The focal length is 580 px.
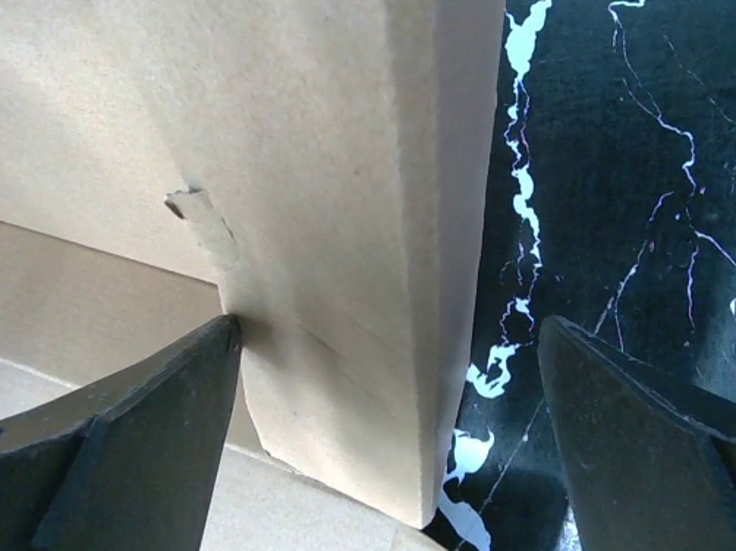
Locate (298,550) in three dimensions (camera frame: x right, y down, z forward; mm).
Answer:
(-28, 113, 240)

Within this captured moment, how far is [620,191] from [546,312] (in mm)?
50

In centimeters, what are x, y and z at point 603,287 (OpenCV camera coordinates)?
(8.3, 0.4, 19.9)

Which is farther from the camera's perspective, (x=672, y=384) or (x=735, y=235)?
(x=735, y=235)

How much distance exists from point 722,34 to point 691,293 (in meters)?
0.09

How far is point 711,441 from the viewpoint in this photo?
0.229ft

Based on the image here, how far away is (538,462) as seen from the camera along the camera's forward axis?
8.26 inches

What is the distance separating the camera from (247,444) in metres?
0.25

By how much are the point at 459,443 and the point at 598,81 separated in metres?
0.14

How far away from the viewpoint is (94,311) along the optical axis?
0.841ft

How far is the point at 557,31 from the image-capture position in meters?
0.20

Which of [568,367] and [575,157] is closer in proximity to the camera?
[568,367]

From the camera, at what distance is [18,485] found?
6.6 cm

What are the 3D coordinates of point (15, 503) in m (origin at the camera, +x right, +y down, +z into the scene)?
(-0.039, 0.025, 0.065)

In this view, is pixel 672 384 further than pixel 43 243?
No

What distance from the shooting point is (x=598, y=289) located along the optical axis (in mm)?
200

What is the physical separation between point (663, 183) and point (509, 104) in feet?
0.20

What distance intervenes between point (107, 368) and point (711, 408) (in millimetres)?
235

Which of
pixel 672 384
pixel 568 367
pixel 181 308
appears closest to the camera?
pixel 672 384

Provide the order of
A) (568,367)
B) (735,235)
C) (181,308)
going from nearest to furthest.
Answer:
(568,367) < (735,235) < (181,308)

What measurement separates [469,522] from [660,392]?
149 mm

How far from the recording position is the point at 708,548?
7.0cm

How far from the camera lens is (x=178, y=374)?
11.0 cm
